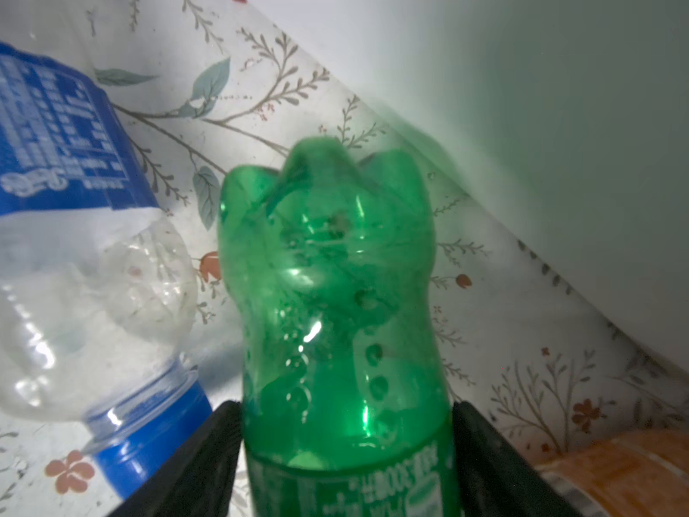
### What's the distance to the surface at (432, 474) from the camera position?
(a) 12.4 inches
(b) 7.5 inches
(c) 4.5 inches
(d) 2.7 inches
d

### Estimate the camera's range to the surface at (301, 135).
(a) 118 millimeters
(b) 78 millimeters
a

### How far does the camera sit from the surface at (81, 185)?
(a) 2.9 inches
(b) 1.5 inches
a

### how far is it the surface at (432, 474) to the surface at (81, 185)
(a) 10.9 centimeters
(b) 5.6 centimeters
a

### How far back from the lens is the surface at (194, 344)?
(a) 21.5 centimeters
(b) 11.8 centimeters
b

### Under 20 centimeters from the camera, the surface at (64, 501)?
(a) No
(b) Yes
b

